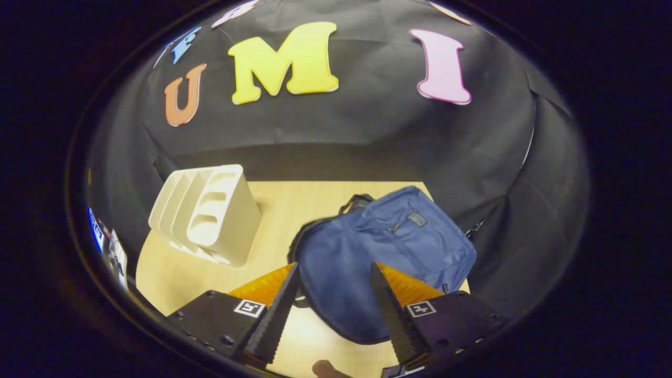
camera-to-wooden table at pixel (310,199) minus camera-to-point (332,232) in cm? Number only.
=> 18.1
Is the distance from the camera to the white slotted bookshelf at pixel (210,215) smaller than the distance from the camera to point (311,219)?
=> yes
I need the actual distance from point (392,95) to the wooden table at pixel (310,199), not the on-screen one. In cm, please. Number only.
=> 44.0
Find the distance between the blue schoolbag at pixel (383,252) and the camera. In cm, please. Number only.
=> 34.1
Quick check: how far is the blue schoolbag at pixel (383,252) from the white slotted bookshelf at pixel (210,215) in cm? Number only.
=> 40.1
Which is more close to camera, point (392,95) or point (270,141)?
=> point (392,95)
What's the distance from my viewpoint to point (221,200) in cm? Number only.
=> 36.5
Tell me the distance between point (332,232) and point (311,219). In cm, please. Number only.
=> 13.4
